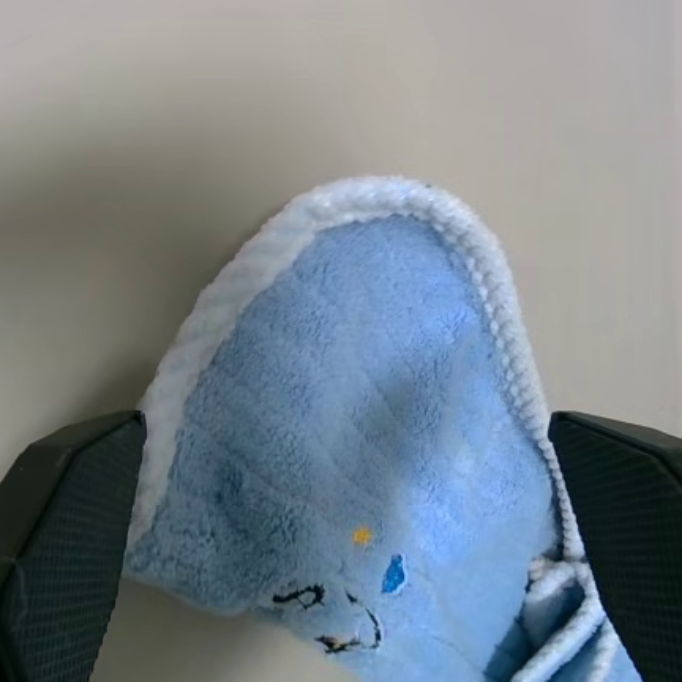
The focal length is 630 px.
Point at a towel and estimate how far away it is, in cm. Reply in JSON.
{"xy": [351, 482], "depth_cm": 12.6}
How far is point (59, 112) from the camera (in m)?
0.093
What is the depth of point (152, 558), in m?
0.101
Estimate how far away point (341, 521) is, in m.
0.124
